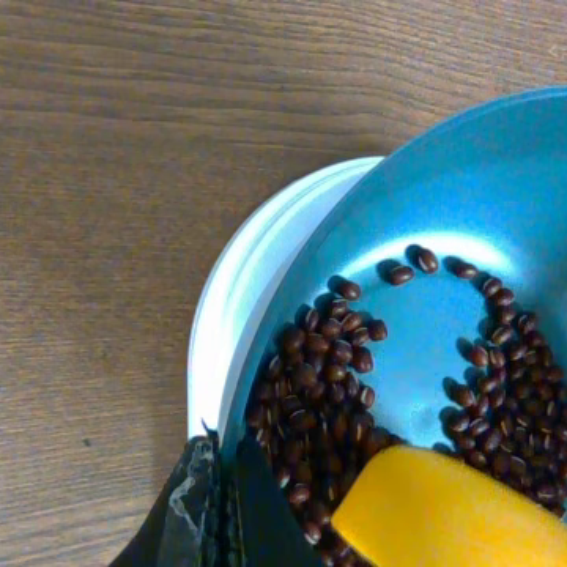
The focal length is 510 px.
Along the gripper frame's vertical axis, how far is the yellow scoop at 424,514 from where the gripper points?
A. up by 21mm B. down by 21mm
B.
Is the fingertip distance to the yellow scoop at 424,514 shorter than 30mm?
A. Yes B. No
B.
